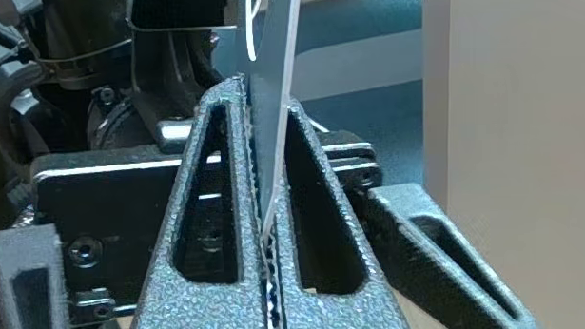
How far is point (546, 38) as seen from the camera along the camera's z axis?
25.31 inches

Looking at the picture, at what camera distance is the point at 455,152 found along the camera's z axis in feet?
3.541

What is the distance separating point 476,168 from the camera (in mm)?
969

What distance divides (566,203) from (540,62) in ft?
0.474

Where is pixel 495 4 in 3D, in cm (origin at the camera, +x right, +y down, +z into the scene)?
(23.6, -19.1, 76.5)

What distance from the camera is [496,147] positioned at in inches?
33.91

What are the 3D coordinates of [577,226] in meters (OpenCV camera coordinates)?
(0.272, 0.060, 0.650)

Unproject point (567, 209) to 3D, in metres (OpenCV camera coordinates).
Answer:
(0.271, 0.045, 0.668)

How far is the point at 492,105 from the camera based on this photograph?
849 mm

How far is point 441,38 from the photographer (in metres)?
1.031

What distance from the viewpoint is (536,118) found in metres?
0.706

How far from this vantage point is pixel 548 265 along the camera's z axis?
74.7cm

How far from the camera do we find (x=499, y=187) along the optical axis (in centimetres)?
87.0
